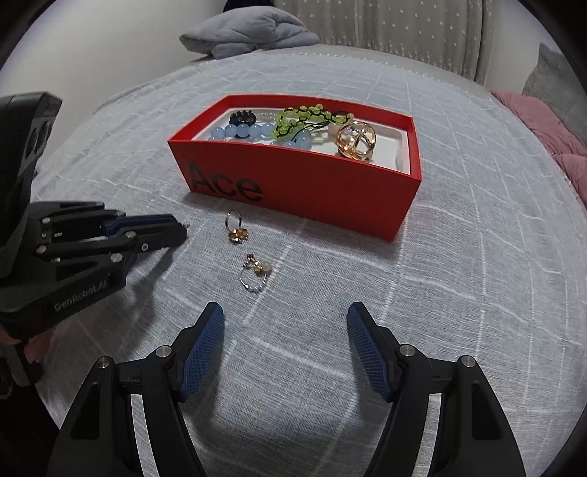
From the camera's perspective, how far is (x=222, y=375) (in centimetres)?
10.4

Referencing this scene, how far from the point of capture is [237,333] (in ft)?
0.384

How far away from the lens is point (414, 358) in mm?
67

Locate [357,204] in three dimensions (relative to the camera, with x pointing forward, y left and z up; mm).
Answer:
(130, -43, 26)

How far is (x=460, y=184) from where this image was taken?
0.171 m

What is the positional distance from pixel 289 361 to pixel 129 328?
0.357 feet

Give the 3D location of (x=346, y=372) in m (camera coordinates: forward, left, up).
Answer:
(0.101, -0.030, -0.064)

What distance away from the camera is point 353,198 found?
12.8 centimetres

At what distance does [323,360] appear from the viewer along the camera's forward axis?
0.106 m

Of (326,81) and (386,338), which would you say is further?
(326,81)

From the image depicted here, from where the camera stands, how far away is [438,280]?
0.122 m

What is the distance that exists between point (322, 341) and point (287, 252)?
6.0cm

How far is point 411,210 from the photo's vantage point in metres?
0.157

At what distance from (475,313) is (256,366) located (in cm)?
14.1

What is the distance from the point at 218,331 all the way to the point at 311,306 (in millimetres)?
53

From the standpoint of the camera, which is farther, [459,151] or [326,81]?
[326,81]

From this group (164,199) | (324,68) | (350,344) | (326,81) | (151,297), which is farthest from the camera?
(324,68)

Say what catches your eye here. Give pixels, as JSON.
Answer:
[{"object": "gold ring", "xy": [237, 229]}, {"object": "pearl hoop earring", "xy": [255, 273]}]
